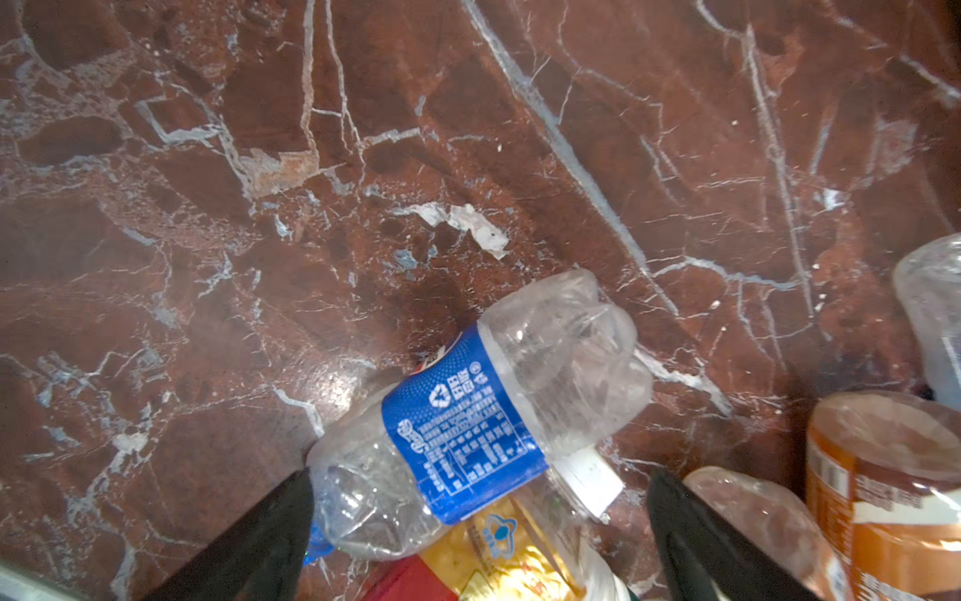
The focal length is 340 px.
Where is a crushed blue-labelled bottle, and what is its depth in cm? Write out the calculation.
Location: (463, 432)
Edges: (423, 364), (502, 495)
Apparent size = √((502 − 423)² + (495 − 364)²) = 153 px
Physical size ≈ 5.1 cm
Distance from the camera = focal length × physical size ÷ apparent size = 340 × 5.1 ÷ 153 = 11.3 cm
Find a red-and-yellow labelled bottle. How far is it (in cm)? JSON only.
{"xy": [499, 562], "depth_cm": 12.0}
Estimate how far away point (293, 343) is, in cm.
15.7
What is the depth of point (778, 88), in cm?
16.6
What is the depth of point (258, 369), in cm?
15.7
